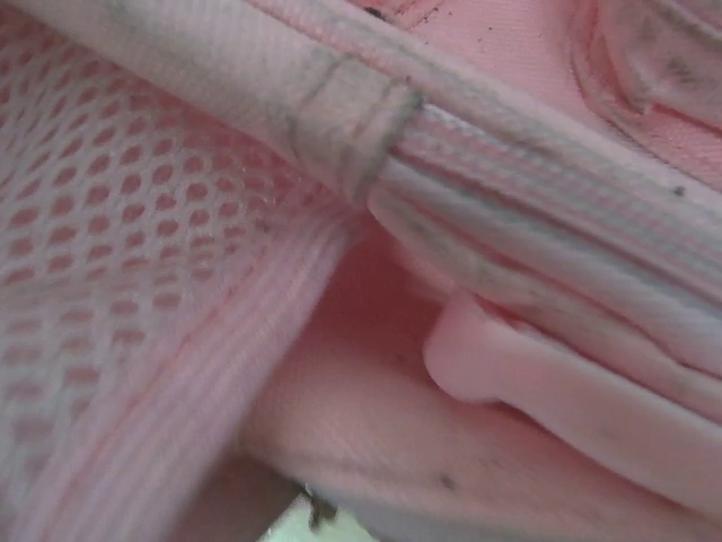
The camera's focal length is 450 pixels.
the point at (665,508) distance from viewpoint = 57 mm
